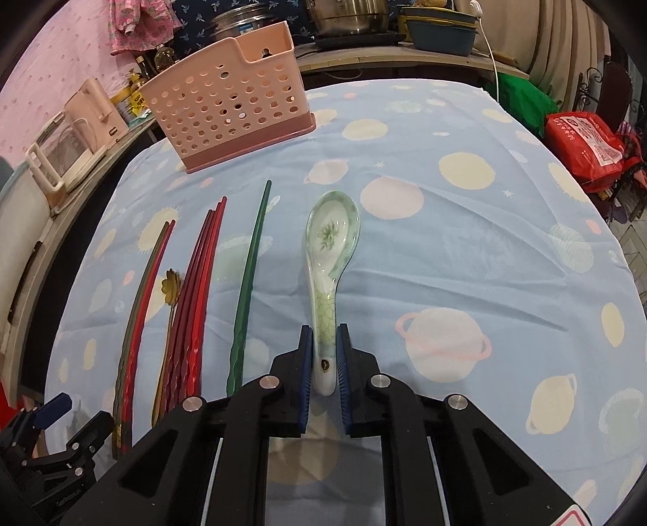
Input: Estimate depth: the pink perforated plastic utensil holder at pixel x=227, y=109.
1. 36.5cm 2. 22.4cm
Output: 2. 22.4cm
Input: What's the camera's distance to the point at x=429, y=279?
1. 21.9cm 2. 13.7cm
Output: 2. 13.7cm
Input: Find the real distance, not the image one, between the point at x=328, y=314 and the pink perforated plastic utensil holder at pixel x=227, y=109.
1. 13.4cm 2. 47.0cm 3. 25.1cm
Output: 3. 25.1cm
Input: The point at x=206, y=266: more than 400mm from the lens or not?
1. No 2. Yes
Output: 1. No
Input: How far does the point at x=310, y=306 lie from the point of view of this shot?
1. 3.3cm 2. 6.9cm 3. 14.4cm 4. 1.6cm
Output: 3. 14.4cm
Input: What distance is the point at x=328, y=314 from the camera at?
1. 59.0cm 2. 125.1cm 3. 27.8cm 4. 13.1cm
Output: 4. 13.1cm
